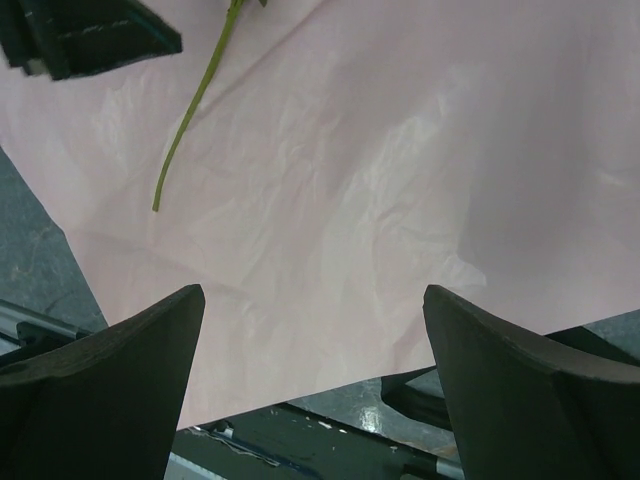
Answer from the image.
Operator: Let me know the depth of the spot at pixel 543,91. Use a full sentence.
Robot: The spot at pixel 543,91 appears at a camera distance of 210 mm.
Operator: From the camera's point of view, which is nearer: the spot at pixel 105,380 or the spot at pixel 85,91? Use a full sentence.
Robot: The spot at pixel 105,380 and the spot at pixel 85,91 differ in depth, and the closer of them is the spot at pixel 105,380.
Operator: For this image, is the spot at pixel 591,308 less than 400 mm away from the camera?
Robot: yep
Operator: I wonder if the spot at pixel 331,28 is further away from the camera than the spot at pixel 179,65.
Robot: nope
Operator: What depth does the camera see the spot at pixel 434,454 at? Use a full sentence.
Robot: From the viewpoint of this photo, the spot at pixel 434,454 is 305 mm away.
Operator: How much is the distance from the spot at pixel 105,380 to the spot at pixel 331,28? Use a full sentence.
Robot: Taking depth into account, the spot at pixel 105,380 and the spot at pixel 331,28 are 271 mm apart.
